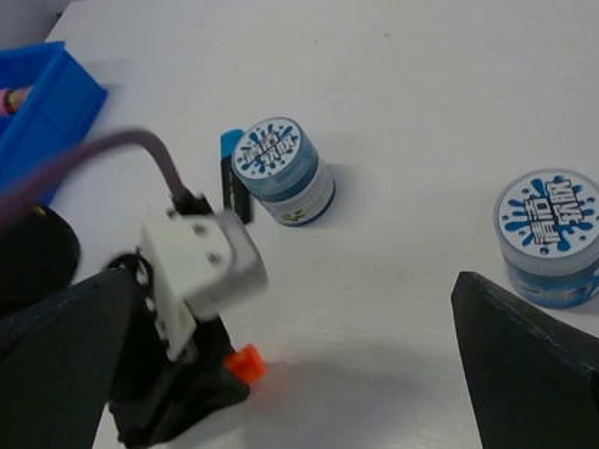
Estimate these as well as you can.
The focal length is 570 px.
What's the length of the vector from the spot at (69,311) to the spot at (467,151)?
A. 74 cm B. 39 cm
B
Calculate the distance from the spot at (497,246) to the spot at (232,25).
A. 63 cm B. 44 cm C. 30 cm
B
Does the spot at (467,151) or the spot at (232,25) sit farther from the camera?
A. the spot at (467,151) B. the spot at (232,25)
B
